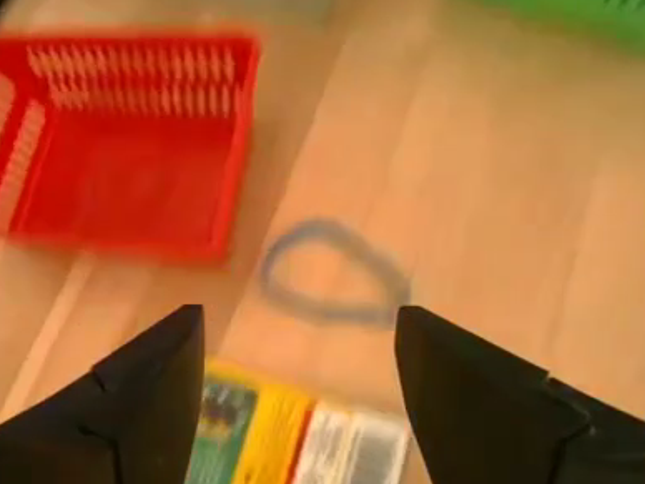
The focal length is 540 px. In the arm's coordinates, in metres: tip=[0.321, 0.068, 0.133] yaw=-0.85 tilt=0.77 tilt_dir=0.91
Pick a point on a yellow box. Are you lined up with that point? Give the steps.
Yellow box: pixel (293, 456)
Where the gripper would land if it went straight down: (331, 402)
Gap right in the image ~ -0.016 m
Gap up in the image ~ -0.022 m
Image right, in the arm's axes = (cos(yaw), sin(yaw)) = (cos(-0.85), sin(-0.85)) = (0.660, -0.751)
Image up, in the arm's axes = (-sin(yaw), cos(yaw)) = (0.751, 0.660)
Move = gap right * image right + gap up * image up = -0.016 * (0.660, -0.751) + (-0.022) * (0.751, 0.660) = (-0.027, -0.003) m
Target = tip + move = (0.321, 0.068) + (-0.027, -0.003) = (0.294, 0.065) m
Length of the move = sqrt((-0.027)**2 + (-0.003)**2) = 0.027 m
Lined up (within 0.02 m)? 0.027 >= 0.02, so no
